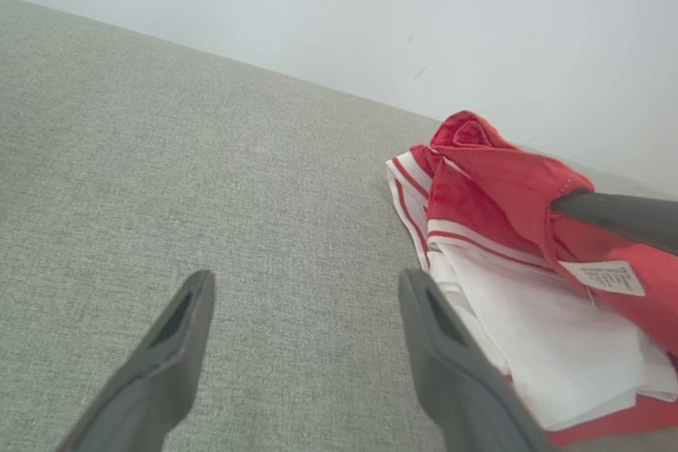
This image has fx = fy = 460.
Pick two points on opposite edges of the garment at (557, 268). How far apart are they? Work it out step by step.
Physical span ≈ 21.4 cm
Edges: (449, 119), (671, 426)
Span in pixels = sqrt((671 - 449)^2 + (426 - 119)^2) = 379 px
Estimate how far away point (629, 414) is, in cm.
23.7
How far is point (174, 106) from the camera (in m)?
0.32
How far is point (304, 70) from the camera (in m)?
0.60
